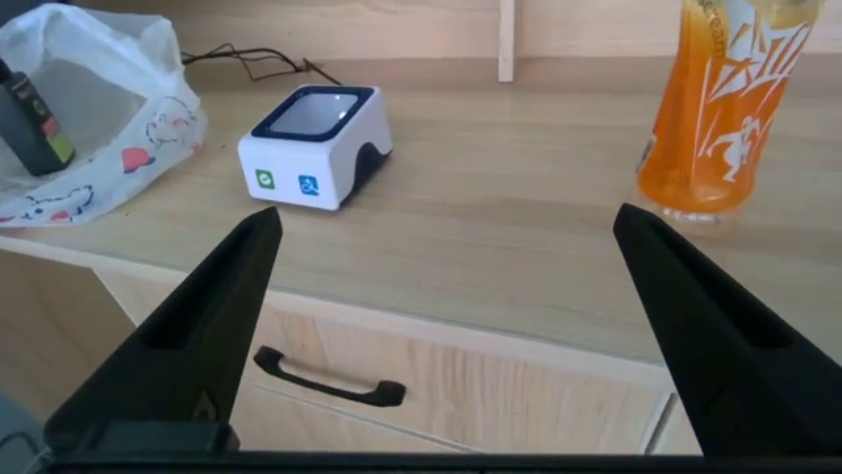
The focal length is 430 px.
Find the distance between the orange bottle and the camera. Tell me briefly.
=> From the viewpoint of this photo, the orange bottle is 23.9 centimetres away.
Please work out how wide the scanner is. Tell me briefly.
=> Edge to edge, the scanner spans 13.6 centimetres.
Distance of the scanner relative to the orange bottle? Tell me briefly.
=> The distance separating the orange bottle and the scanner is roughly 27.0 centimetres.
In this picture, how far from the camera is the scanner? Tell me briefly.
=> Relative to the camera, the scanner sits at a depth of 33.5 centimetres.
